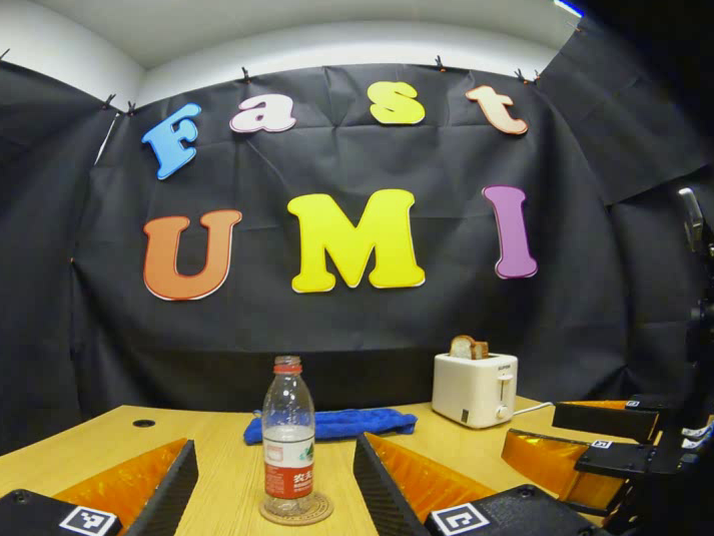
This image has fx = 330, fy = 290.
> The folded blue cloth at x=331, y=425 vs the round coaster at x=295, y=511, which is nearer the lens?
The round coaster, by the look of it.
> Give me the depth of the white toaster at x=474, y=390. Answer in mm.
The white toaster at x=474, y=390 sits about 532 mm away.
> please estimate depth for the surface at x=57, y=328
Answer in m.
Depth: 0.572 m.
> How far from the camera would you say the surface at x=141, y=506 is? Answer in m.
That's 0.056 m.
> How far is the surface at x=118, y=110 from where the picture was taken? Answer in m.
It's 0.963 m away.
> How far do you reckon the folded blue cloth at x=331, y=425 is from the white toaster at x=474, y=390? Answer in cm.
Roughly 27.9 cm in a straight line.
